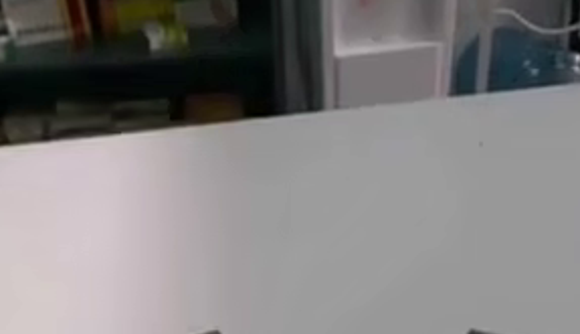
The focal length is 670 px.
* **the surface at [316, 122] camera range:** 43.5 cm
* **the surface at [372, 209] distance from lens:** 35.1 cm
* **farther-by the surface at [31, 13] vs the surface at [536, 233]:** 117.5 cm
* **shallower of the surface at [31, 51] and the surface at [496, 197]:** the surface at [496, 197]
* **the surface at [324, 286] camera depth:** 30.4 cm
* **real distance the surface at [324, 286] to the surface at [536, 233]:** 11.2 cm
